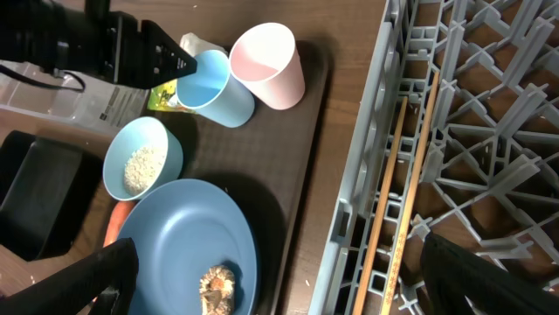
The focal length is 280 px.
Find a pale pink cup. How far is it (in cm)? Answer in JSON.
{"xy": [265, 60], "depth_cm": 34.0}
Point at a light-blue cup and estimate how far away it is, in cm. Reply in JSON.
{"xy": [144, 132], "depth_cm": 41.8}
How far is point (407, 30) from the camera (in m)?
0.31
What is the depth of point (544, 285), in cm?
21.3
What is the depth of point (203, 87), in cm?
35.8
